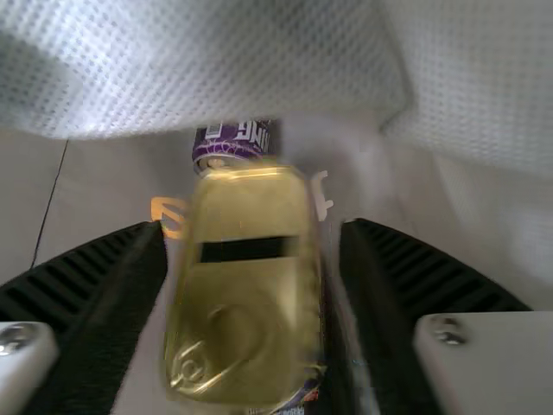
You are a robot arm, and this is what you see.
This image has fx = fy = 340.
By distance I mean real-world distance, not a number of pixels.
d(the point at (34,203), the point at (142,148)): 9.4 cm.
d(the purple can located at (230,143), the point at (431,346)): 18.5 cm.
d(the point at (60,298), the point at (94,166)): 24.5 cm.
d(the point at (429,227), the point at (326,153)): 9.9 cm.
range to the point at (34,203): 27.0 cm.
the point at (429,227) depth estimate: 24.6 cm.
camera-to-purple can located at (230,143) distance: 22.3 cm.
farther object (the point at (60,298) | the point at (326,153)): The point at (326,153).
